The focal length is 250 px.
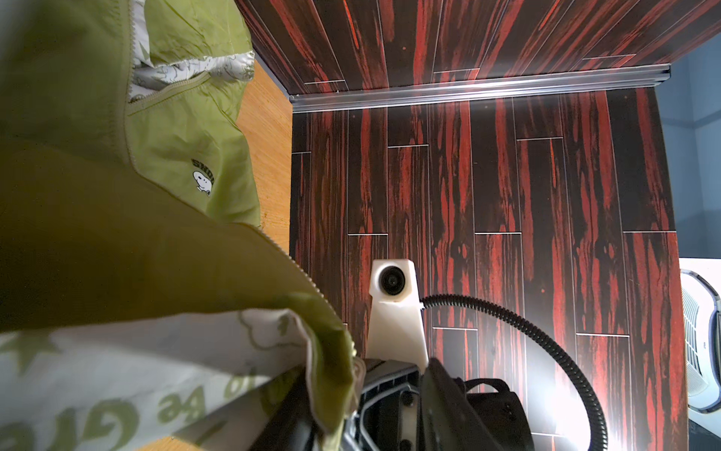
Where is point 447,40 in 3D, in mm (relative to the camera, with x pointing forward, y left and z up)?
(519, -153, 365)

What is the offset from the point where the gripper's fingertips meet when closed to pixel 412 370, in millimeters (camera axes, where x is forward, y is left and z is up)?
(66, -26, -32)

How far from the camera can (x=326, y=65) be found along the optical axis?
592 millimetres

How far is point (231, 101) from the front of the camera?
0.400 meters

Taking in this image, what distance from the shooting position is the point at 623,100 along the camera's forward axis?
631 mm

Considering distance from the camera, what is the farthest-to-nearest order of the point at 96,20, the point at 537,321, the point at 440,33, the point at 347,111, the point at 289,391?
the point at 347,111
the point at 537,321
the point at 440,33
the point at 96,20
the point at 289,391

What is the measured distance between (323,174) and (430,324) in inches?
18.78

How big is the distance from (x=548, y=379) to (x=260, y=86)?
0.915 m

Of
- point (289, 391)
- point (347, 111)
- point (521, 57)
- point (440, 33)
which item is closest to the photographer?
point (289, 391)

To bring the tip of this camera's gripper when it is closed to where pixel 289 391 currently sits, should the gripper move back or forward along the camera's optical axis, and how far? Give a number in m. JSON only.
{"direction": "back", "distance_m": 0.022}

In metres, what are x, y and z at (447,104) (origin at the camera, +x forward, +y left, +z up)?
(0.687, -0.205, 0.319)

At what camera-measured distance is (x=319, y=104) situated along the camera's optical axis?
716 millimetres

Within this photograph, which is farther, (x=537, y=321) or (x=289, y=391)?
(x=537, y=321)

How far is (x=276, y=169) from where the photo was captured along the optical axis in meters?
0.596

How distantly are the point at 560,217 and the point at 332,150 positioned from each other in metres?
0.613

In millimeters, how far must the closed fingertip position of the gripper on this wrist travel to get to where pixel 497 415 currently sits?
187

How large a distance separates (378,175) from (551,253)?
47.3 centimetres

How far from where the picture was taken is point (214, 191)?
363 mm

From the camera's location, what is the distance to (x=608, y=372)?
1.965ft

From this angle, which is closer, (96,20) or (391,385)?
(391,385)

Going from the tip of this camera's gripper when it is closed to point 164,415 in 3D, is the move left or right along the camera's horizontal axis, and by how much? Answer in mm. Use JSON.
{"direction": "left", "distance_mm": 61}

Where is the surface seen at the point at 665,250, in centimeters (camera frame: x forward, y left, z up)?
(59.4, -69.2, -4.3)

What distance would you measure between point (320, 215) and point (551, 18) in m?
0.629

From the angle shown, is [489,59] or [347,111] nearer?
[489,59]

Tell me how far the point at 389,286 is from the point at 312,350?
0.405 ft

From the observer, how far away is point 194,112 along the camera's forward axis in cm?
33.9

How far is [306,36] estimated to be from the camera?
0.509 metres
